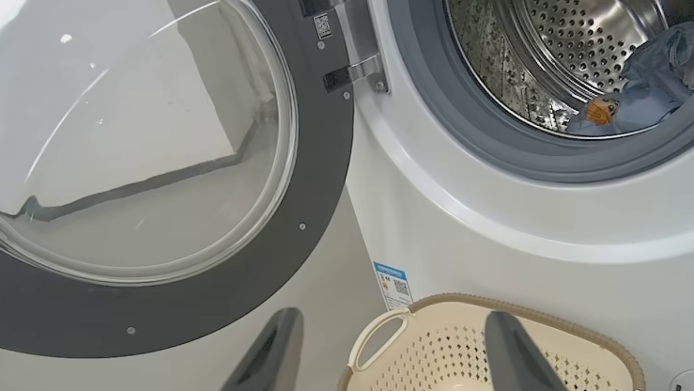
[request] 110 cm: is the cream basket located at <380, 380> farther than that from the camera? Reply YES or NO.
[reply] NO
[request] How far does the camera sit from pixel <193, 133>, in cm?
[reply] 43 cm
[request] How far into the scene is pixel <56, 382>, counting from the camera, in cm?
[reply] 82 cm
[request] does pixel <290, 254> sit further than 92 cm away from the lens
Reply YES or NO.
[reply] NO
